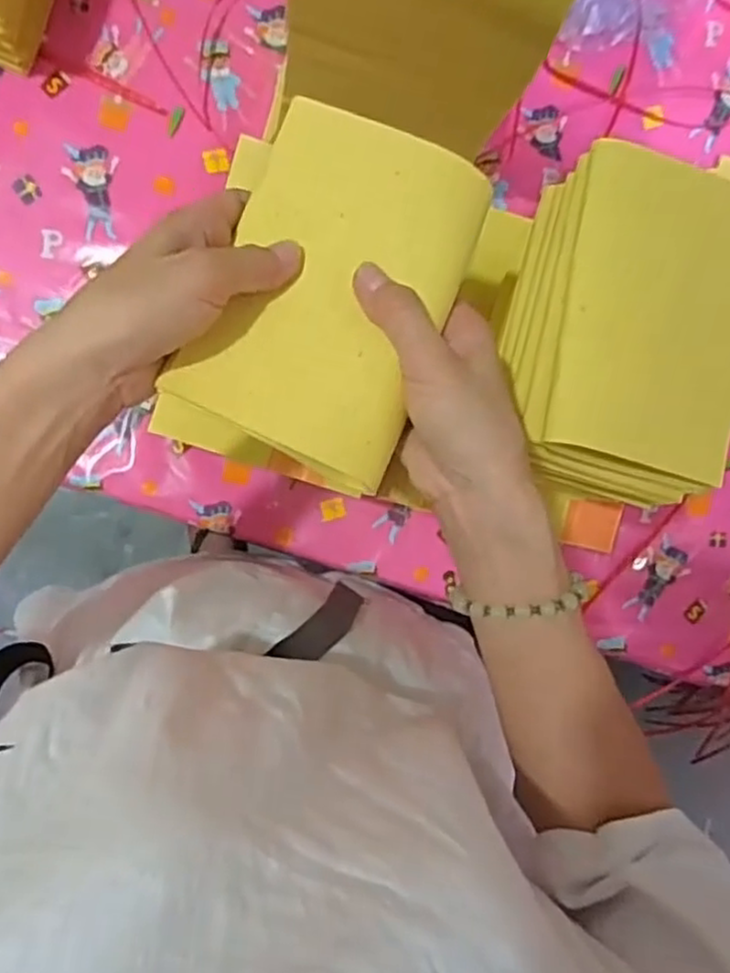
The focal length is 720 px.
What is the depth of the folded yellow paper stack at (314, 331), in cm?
33.7
